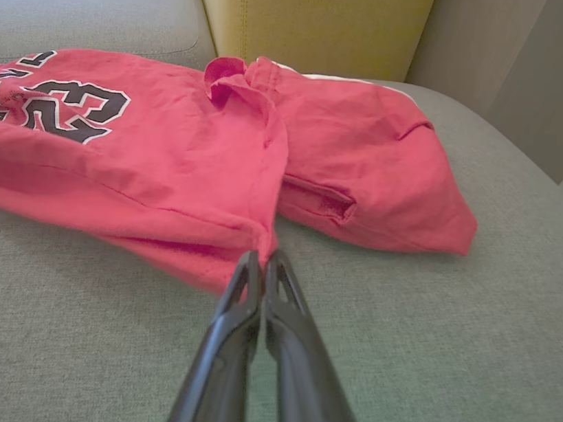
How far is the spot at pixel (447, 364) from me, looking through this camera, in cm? ~16.8 cm
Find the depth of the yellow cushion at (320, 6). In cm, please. ~48.8 cm
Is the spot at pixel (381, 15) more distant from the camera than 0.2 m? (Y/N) Y
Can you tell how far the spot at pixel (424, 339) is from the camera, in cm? ~17.6 cm
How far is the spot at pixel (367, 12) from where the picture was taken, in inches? ~20.0 in
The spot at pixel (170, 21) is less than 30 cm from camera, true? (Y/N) N
